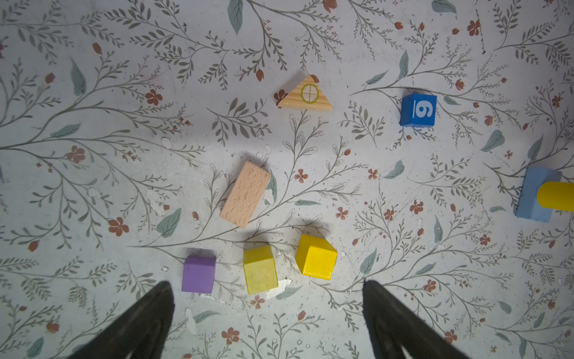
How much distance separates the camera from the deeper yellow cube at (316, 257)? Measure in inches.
approx. 7.9 in
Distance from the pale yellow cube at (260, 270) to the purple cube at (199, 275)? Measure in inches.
approx. 2.5 in
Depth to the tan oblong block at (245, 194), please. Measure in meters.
approx. 0.203 m
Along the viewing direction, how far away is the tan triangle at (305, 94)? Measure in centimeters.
approx. 20.2 cm
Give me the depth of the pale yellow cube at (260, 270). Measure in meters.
approx. 0.195 m
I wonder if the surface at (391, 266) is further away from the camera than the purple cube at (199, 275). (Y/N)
Y
